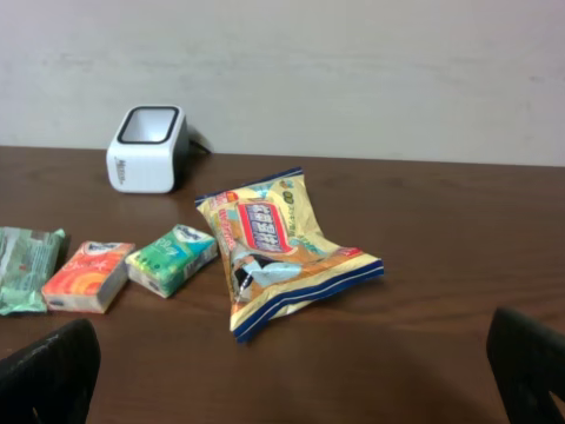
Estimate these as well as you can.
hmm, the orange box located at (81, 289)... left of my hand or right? left
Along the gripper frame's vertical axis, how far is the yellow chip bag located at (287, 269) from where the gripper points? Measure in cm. down 9.2 centimeters
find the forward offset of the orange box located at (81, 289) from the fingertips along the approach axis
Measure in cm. about 18.6 centimeters
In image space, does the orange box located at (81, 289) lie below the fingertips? no
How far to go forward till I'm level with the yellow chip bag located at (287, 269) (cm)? about 17.7 centimeters
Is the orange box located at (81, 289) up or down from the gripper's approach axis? down
